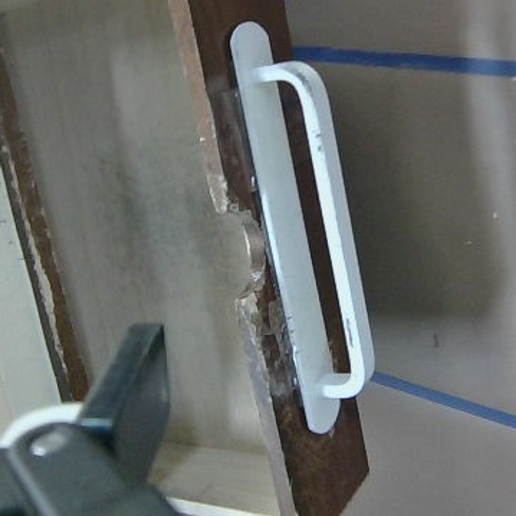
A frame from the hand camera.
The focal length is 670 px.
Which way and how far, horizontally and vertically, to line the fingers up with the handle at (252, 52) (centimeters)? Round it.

Left: 5 cm, up: 6 cm

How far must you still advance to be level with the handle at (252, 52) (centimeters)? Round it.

16 cm

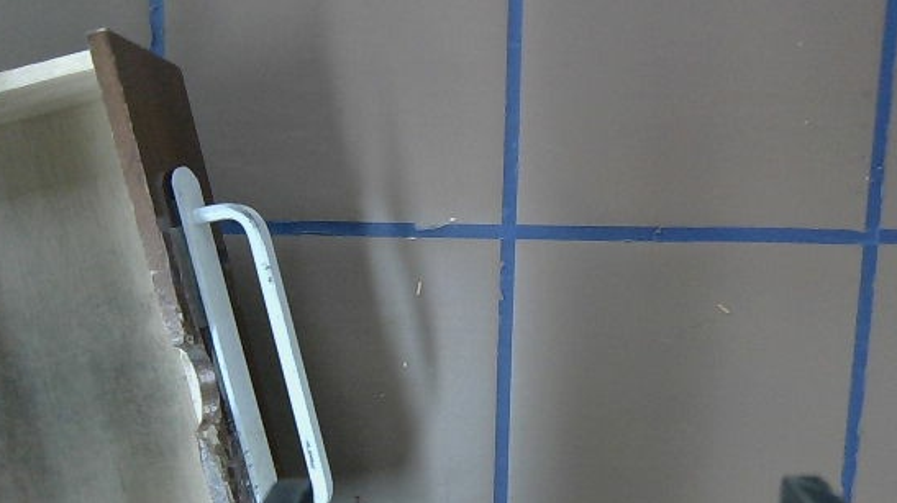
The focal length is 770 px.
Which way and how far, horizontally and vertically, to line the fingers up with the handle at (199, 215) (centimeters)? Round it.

Left: 15 cm, up: 4 cm

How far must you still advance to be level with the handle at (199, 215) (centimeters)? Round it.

21 cm

